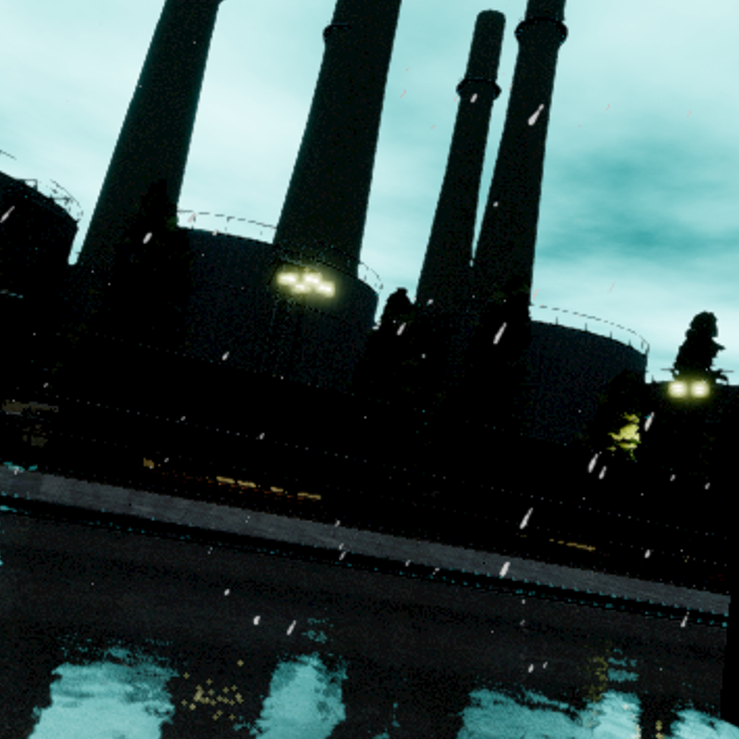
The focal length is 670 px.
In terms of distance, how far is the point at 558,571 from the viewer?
21.7 metres

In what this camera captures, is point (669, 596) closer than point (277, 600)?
No

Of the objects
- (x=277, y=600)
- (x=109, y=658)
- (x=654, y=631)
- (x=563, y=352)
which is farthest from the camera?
(x=563, y=352)

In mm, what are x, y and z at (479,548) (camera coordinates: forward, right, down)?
(24538, 3891, 6432)

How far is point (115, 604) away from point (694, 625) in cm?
1546

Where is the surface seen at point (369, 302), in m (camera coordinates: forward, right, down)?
(44.76, -0.12, -4.48)

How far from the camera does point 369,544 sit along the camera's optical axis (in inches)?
714

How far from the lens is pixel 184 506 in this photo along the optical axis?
17.6m

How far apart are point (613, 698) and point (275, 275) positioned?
32.6 metres

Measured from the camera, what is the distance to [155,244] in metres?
33.9

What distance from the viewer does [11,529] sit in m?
11.4

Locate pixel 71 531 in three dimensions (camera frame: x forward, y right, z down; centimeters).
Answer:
(1242, -563, 306)

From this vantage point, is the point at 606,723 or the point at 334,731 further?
the point at 606,723

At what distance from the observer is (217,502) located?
21241mm

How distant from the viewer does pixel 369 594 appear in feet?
41.7

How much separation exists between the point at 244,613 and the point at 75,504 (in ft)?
20.6

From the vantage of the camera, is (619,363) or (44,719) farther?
(619,363)

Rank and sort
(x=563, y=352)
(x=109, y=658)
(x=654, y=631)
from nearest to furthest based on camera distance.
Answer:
1. (x=109, y=658)
2. (x=654, y=631)
3. (x=563, y=352)

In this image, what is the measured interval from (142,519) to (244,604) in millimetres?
5142

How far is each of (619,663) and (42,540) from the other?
9881mm

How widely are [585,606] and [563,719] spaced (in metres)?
9.97

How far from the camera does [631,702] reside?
30.4 ft

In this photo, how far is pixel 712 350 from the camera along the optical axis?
52618 millimetres
